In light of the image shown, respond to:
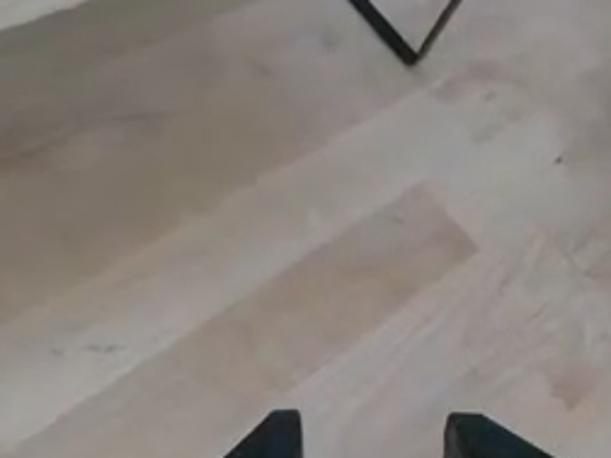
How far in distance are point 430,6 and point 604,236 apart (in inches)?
6.95

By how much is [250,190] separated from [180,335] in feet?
0.28

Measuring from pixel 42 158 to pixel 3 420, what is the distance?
0.407 feet

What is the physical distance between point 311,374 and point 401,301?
0.06m

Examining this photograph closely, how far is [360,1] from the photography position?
0.48 metres

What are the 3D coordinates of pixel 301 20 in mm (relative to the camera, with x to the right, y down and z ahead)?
(-2, -118, 460)

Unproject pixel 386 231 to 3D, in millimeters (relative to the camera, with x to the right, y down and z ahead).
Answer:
(42, 2, 407)

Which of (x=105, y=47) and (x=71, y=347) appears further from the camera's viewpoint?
(x=105, y=47)

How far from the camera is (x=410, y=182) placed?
1.404 feet

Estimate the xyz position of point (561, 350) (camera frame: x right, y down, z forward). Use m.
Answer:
(0.133, 0.064, 0.407)

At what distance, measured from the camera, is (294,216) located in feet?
1.29

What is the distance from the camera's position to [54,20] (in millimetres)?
226

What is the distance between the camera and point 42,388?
1.029 feet

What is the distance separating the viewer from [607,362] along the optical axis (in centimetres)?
41.3

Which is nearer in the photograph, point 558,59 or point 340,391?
point 340,391

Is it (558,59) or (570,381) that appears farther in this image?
(558,59)

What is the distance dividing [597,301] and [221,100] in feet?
0.76

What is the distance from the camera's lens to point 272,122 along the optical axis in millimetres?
418

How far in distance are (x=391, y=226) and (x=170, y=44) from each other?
150 millimetres

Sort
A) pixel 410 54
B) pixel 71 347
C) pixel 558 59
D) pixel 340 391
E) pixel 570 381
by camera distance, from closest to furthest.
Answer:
pixel 71 347 < pixel 340 391 < pixel 570 381 < pixel 410 54 < pixel 558 59

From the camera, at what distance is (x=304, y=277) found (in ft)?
1.24

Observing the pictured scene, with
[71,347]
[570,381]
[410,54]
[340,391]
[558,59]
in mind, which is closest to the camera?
[71,347]

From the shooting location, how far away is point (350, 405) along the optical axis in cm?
35.3
